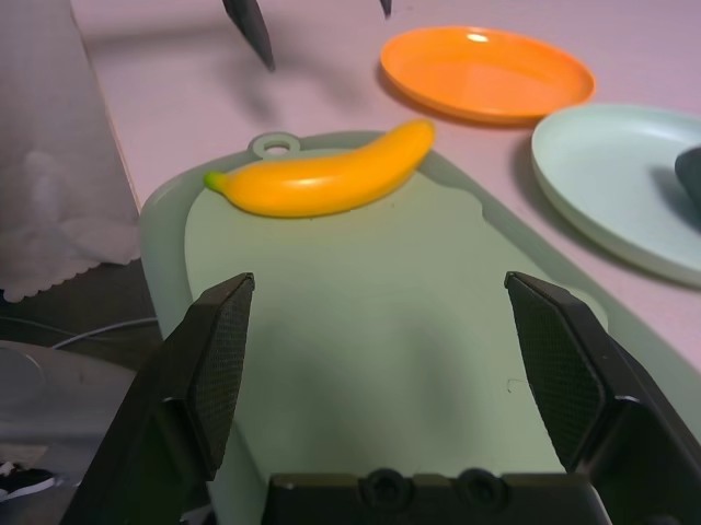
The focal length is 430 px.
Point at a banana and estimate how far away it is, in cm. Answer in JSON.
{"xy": [344, 181], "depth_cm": 26.0}
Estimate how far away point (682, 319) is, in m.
0.222
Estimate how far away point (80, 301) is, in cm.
117.1
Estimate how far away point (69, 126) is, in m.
0.928
